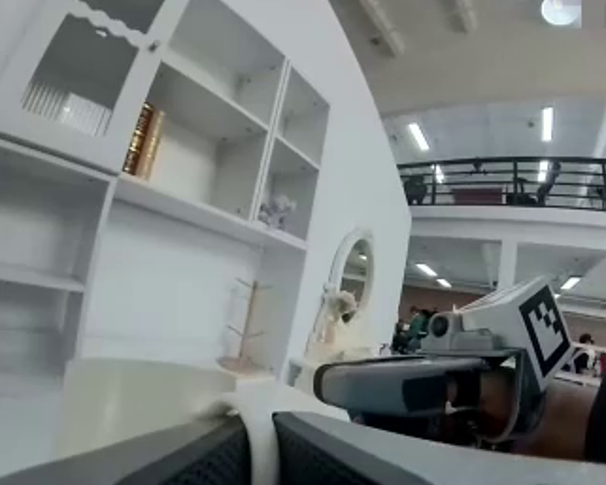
How much distance separates the camera from point column 395, row 291 (metres)?
2.57 metres

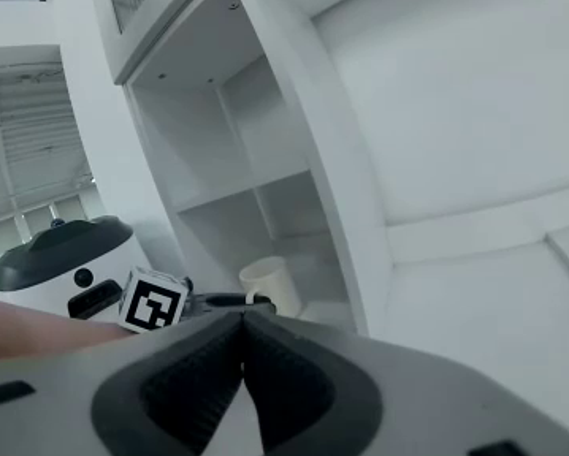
How much distance separates the camera from point column 62, row 119 (metres)?
2.01 metres

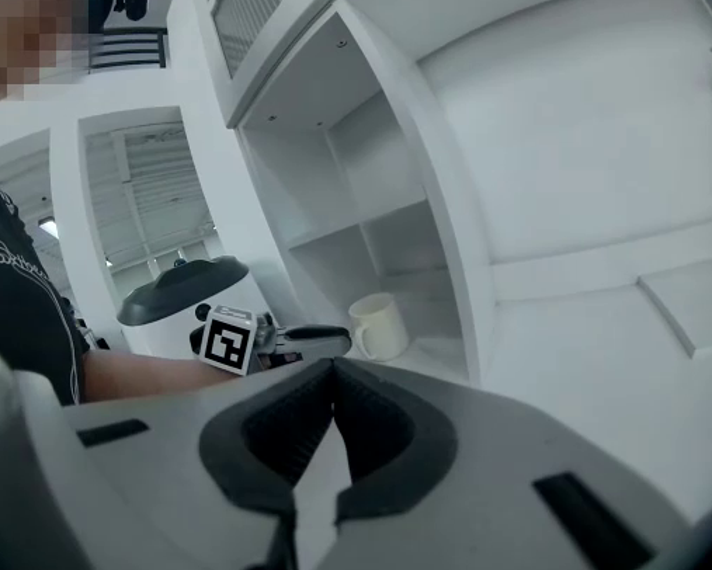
How much distance separates the camera from point column 202, row 153 (metres)?
0.95 metres

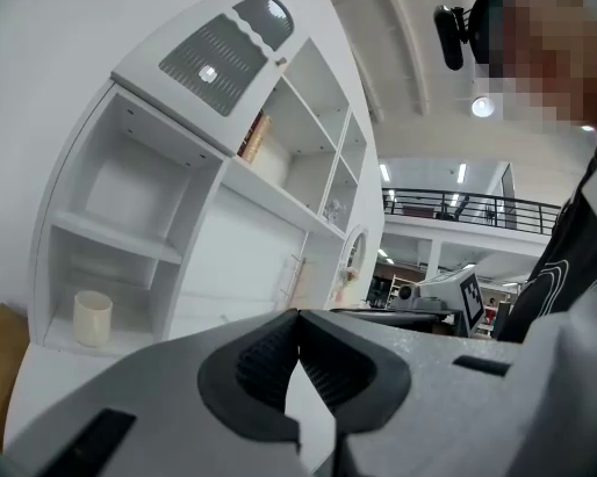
How much distance separates the camera from point column 288, row 91 (metres)?
0.45 metres

